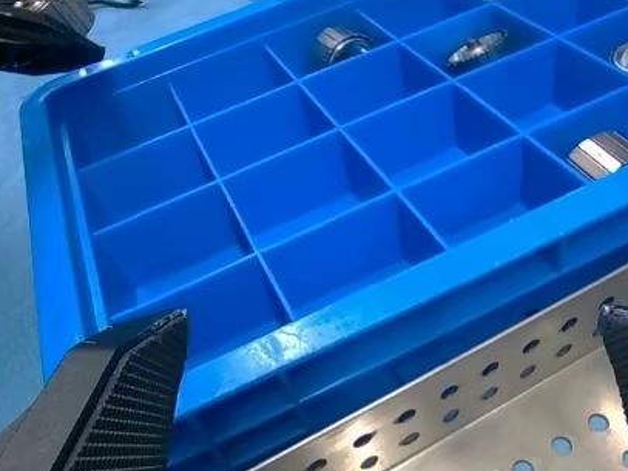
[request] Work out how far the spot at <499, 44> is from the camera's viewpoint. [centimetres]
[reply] Around 31.7 cm.
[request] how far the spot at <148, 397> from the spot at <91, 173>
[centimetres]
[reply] Around 22.8 cm.
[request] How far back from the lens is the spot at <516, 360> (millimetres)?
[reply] Around 192 mm.
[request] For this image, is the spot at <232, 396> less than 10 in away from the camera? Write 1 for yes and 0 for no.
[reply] 1
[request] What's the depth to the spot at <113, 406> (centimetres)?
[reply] Around 7.2 cm.
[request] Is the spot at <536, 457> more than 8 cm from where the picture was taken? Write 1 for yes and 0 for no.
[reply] 1
